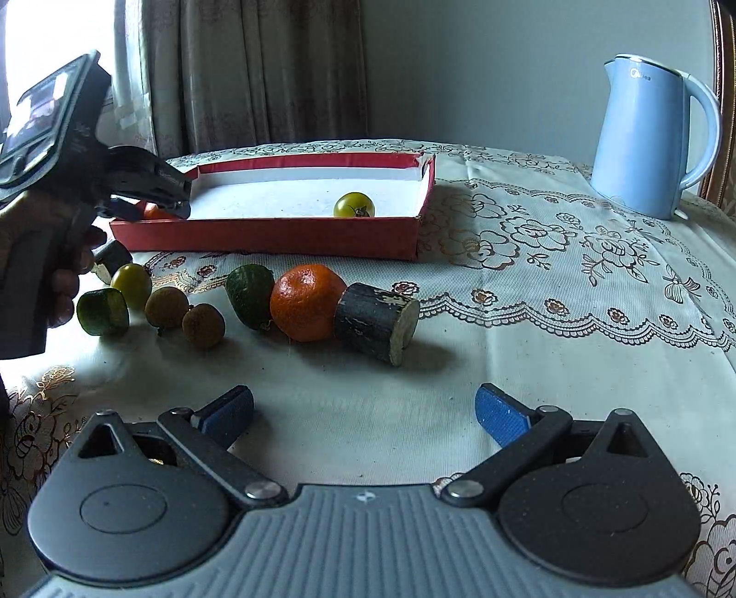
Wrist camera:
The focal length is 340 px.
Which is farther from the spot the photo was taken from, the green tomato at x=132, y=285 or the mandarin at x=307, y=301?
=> green tomato
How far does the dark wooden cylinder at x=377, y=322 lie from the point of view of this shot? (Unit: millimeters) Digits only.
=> 161
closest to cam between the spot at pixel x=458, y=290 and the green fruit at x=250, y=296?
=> green fruit at x=250, y=296
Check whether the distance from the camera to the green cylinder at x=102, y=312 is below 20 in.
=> yes
